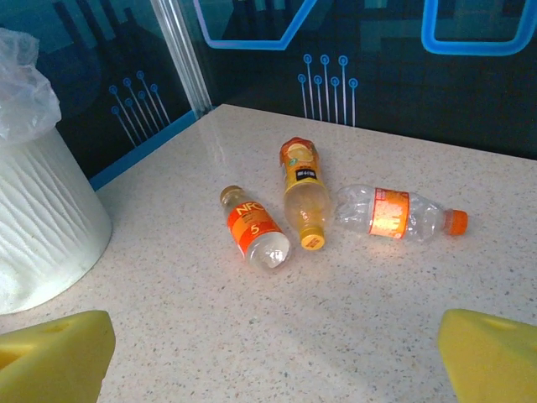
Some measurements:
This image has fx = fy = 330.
can see the orange cap = Yes.
cream-white bin pixel = (42,218)
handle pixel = No handle visible.
